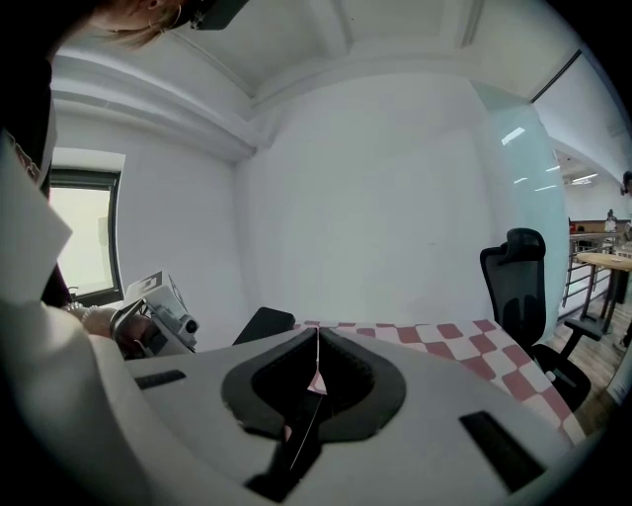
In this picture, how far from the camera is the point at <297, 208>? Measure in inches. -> about 44.6 in
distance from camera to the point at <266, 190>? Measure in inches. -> about 47.9 in
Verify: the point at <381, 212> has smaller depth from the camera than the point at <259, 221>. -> yes
